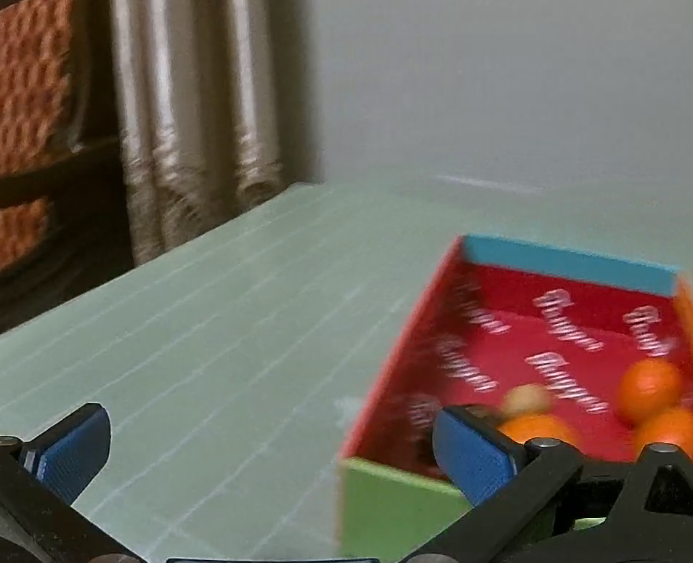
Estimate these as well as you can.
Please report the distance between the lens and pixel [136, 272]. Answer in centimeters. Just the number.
47.7

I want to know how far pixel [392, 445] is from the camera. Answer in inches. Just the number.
10.3

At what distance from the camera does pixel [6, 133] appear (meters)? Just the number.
0.826

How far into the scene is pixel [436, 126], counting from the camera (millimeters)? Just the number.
682

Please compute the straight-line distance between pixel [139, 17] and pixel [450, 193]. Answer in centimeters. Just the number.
48.0

